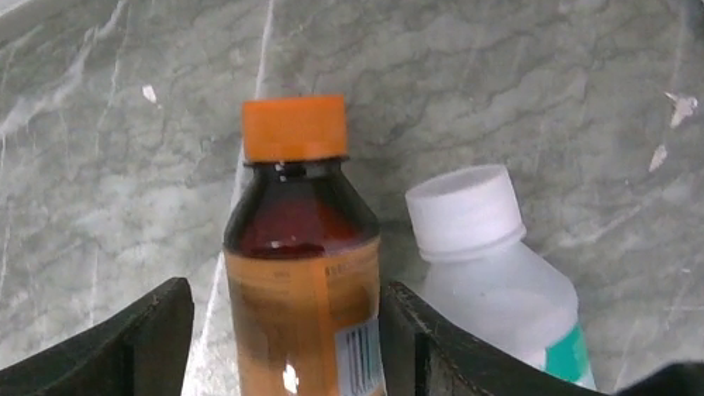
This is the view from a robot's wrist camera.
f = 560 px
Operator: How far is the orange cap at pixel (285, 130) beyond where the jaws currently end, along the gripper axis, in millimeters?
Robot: 28 mm
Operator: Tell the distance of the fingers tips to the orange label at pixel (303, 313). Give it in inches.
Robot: 0.3 in
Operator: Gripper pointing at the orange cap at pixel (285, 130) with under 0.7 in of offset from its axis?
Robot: no
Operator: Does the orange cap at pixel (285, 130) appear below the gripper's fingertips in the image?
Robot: no
